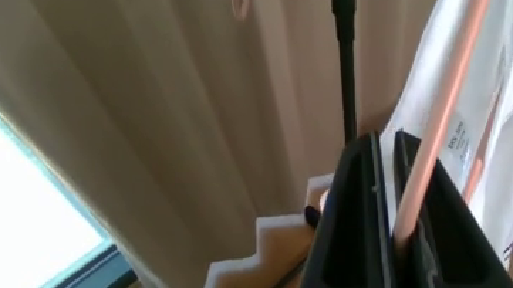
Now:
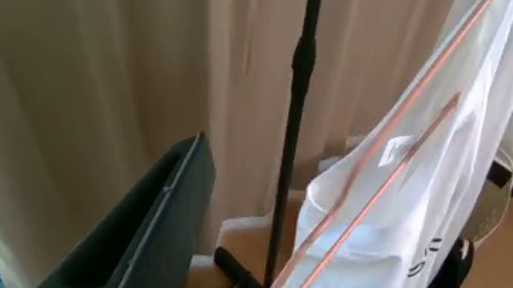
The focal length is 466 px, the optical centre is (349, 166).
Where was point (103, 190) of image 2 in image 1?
[183, 162]
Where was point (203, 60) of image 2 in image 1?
[252, 20]
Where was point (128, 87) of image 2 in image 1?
[189, 59]
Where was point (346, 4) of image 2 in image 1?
out of view
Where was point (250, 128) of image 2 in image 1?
[318, 84]
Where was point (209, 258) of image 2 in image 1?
[300, 217]
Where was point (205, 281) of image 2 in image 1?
[298, 240]
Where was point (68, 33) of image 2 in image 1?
[116, 14]
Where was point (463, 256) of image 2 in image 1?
out of view
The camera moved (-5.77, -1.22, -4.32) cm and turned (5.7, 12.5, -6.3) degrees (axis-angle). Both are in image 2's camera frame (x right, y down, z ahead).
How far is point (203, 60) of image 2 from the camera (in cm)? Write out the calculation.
In image 1: (252, 20)
Lens distortion: small
Without the rotation = (252, 20) rotated by (-5.7, -12.5, 6.3) degrees = (159, 46)
Parallax in x = 159 − 203 = -44 px
Pixels from centre = 159 − 349 = -190 px
Depth = (focal length × move right − pixels from centre × move ahead) / parallax = (466 × (-5.77) − (-190) × (-4.32)) / (-44) = (-2688.82 − 820.8) / (-44) = -3509.62 / (-44) = 79.8 cm
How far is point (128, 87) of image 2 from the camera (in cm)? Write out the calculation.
In image 1: (189, 59)
Lens distortion: small
Without the rotation = (189, 59) rotated by (-5.7, -12.5, 6.3) degrees = (81, 74)
Parallax in x = 81 − 128 = -47 px
Pixels from centre = 81 − 349 = -268 px
Depth = (focal length × move right − pixels from centre × move ahead) / parallax = (466 × (-5.77) − (-268) × (-4.32)) / (-47) = (-2688.82 − 1157.76) / (-47) = -3846.58 / (-47) = 81.8 cm
